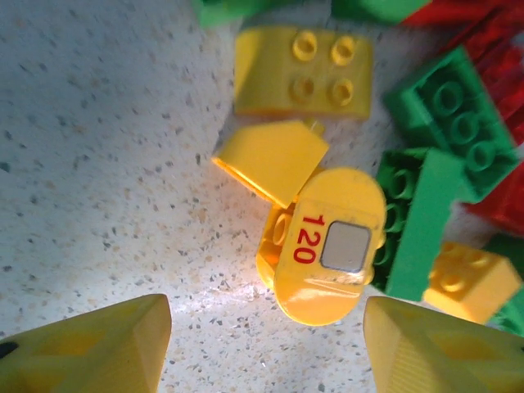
Once the picture is rotated 180 degrees, which would have the smaller top-origin y pixel value, the green brick at (419, 180) or the yellow brick at (291, 70)?

the green brick

Putting the green brick at (419, 180) and the yellow brick at (291, 70) in a lunchbox without changing their sideways order in the image, on which side does the yellow brick at (291, 70) end up: right or left?

left

Trimming the image from the bottom edge upward, which of the yellow brick at (291, 70) or the green brick at (419, 180) stays visible longer?

the yellow brick

If this photo were rotated a quarter turn clockwise, which part would the green brick at (419, 180) end up in, bottom or top?

bottom

